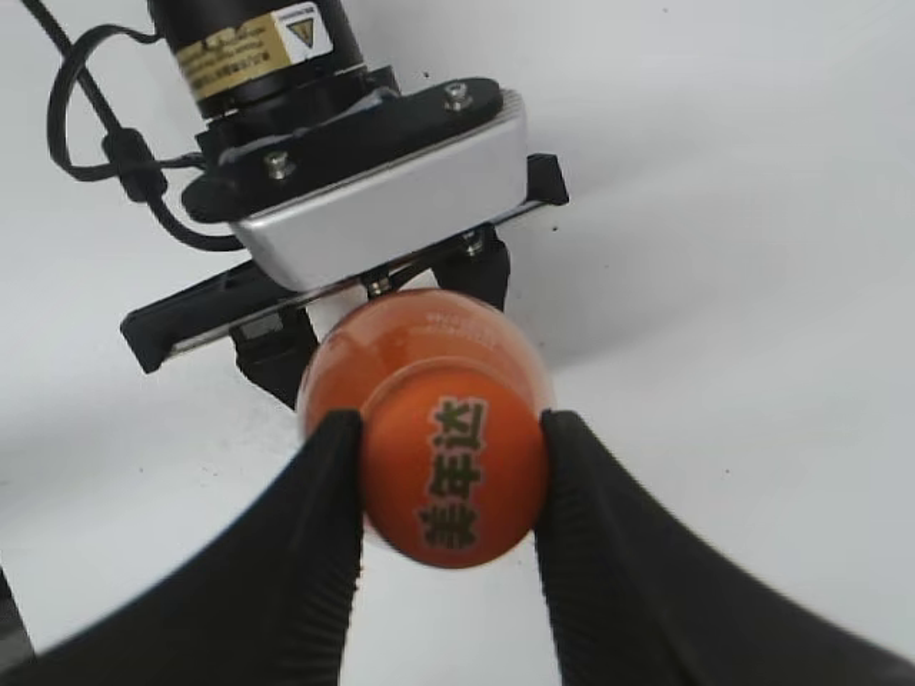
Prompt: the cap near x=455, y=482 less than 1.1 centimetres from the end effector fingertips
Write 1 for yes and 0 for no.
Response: 0

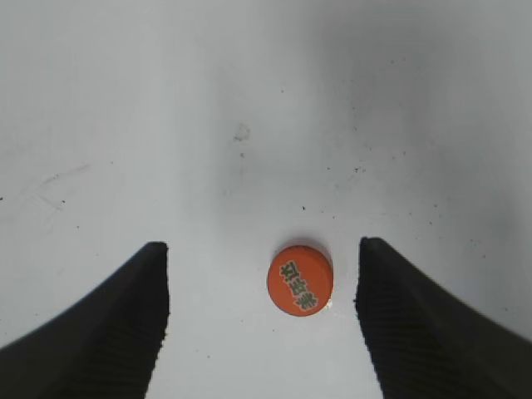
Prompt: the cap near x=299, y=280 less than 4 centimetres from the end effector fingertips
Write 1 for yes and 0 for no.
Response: 0

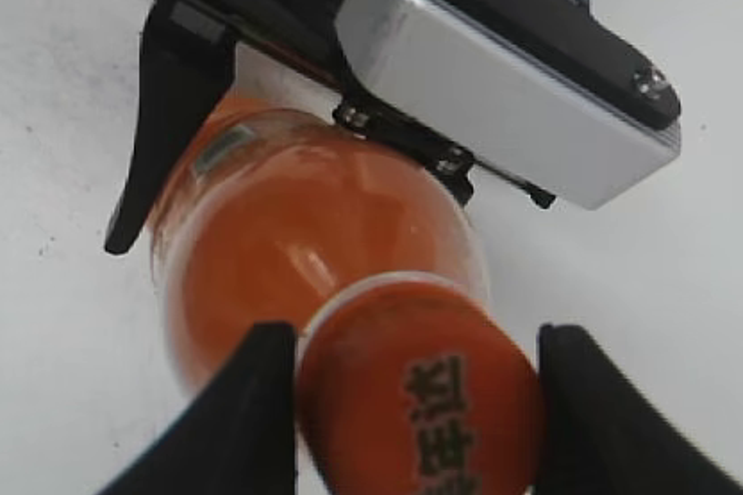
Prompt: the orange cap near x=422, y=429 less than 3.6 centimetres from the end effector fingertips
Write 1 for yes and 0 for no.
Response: 1

